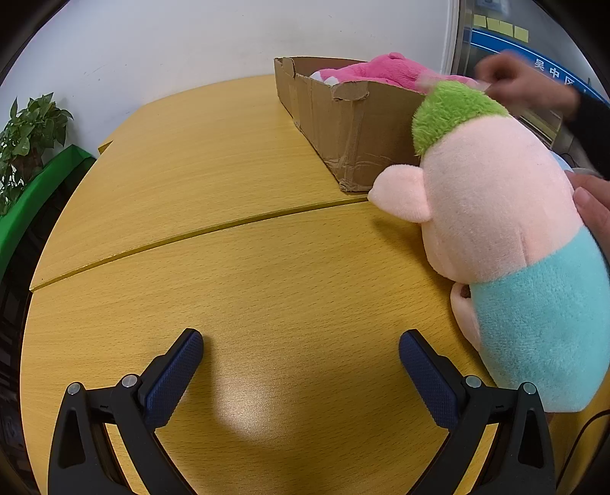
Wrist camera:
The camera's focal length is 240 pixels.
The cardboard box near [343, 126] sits 13.5 centimetres from the camera.
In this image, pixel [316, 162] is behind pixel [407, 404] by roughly 11.5 centimetres.
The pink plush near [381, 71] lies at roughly 25.7 centimetres from the camera.
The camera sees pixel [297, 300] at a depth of 12.6 centimetres.
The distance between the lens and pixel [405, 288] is 13.0 centimetres.
